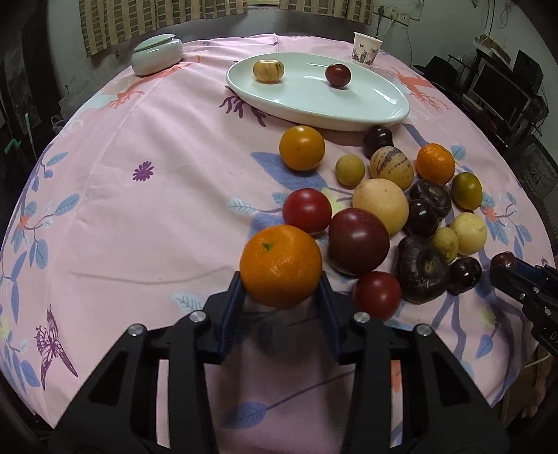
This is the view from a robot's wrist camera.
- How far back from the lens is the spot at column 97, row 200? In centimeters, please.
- 15.5 cm
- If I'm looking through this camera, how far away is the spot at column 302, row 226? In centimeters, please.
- 12.9 cm
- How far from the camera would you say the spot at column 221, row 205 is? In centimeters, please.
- 15.6 cm
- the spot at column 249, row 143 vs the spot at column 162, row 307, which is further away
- the spot at column 249, row 143
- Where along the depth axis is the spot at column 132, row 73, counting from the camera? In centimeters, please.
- 36.4 cm
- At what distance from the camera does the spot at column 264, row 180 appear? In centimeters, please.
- 17.3 cm
